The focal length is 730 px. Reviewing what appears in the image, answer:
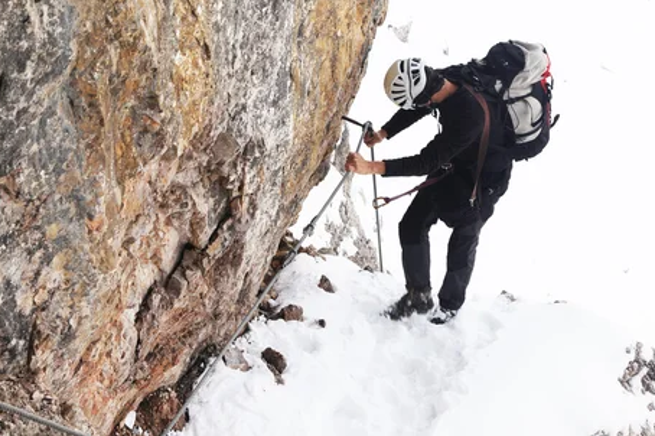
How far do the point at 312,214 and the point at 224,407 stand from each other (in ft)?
9.92

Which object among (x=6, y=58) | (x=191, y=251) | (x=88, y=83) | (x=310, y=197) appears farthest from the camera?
(x=310, y=197)

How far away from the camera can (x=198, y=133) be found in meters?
4.02

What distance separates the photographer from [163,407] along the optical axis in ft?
16.9

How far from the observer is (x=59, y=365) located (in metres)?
3.68

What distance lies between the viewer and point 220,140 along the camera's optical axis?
14.1 ft

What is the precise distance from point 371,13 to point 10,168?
3919 mm

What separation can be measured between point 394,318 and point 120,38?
4.39 meters

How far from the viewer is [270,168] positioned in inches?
199

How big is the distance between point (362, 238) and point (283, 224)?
124 inches

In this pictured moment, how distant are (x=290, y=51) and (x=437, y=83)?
4.68 feet

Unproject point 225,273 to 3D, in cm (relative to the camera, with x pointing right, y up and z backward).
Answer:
(-73, -40, -523)

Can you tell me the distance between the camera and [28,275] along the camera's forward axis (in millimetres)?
3221

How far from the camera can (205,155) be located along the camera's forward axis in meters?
4.24

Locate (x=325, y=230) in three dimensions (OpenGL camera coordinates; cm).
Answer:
(-3, -13, -812)

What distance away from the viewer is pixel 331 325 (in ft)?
21.5

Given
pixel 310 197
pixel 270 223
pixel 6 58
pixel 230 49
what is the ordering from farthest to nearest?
pixel 310 197
pixel 270 223
pixel 230 49
pixel 6 58

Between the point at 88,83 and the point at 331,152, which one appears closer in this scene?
the point at 88,83

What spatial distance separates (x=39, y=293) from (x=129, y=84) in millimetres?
1044

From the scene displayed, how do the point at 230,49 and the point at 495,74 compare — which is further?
the point at 495,74

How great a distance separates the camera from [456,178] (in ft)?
20.8

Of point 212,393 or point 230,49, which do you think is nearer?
point 230,49

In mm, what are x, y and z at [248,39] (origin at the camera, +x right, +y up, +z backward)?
(-451, 1021, -4165)
